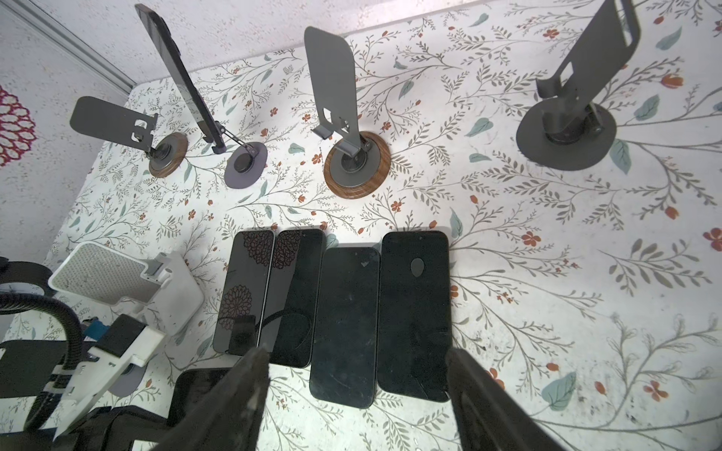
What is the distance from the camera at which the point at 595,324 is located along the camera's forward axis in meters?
0.21

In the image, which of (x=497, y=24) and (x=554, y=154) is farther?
(x=497, y=24)

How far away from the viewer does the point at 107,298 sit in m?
0.31

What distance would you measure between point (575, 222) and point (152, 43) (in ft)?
2.77

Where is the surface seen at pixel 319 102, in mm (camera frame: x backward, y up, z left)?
(-276, 120, 43)

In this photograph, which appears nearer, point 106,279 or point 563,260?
point 563,260

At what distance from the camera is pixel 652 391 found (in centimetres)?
18.6

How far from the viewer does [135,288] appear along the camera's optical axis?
32.3 centimetres

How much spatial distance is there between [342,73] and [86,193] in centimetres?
68.5

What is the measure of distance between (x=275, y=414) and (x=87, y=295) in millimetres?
260

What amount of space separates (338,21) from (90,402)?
58.1 cm

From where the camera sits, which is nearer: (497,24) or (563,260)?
(563,260)

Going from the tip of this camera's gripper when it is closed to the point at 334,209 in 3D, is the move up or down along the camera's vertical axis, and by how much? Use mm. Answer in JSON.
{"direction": "up", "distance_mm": 62}

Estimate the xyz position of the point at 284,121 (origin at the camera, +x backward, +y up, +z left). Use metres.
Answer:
(-0.417, 0.151, 0.122)

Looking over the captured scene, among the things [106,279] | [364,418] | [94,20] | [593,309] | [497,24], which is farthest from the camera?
[94,20]

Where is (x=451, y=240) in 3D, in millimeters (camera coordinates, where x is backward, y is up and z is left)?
(-269, -21, -99)

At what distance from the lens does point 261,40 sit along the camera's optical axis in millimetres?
521

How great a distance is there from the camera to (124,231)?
468mm

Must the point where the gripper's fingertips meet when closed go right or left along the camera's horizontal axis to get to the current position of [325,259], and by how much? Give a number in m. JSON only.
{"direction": "left", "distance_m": 0.039}

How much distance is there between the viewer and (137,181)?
1.666ft

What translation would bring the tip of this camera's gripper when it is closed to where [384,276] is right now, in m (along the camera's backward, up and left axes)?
(-0.177, -0.007, -0.029)

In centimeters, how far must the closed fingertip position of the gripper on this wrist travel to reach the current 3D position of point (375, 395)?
18.7

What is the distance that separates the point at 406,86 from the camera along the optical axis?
356 mm

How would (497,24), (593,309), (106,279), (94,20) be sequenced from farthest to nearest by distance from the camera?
(94,20), (497,24), (106,279), (593,309)

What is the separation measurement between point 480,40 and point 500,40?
24 mm

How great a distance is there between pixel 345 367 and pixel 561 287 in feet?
0.70

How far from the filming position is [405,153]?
1.053ft
